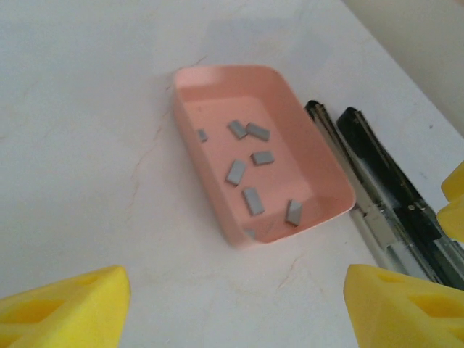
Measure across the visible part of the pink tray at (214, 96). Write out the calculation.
Real size ≈ 18.2 cm
Edge pixels: (225, 66), (297, 232)
Size in the image = √((297 - 225)² + (232 - 66)²) = 181 px
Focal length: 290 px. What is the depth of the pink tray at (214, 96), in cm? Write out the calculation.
Depth = focal length × real size / size in the image = 290 × 18.2 / 181 = 29.2 cm
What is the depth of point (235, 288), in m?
0.230
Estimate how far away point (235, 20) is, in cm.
41.8
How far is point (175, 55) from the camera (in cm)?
33.6
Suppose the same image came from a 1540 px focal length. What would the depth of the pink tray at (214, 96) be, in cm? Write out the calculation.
Depth = focal length × real size / size in the image = 1540 × 18.2 / 181 = 154.9 cm
